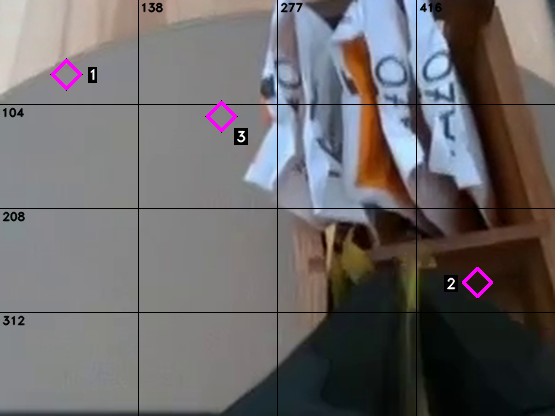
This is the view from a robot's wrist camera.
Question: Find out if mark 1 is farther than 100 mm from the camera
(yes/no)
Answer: Yes.

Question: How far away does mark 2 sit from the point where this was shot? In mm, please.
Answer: Roughly 181 mm.

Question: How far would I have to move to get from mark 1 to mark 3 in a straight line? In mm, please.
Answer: Roughly 76 mm.

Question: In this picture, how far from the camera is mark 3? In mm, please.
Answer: Roughly 253 mm.

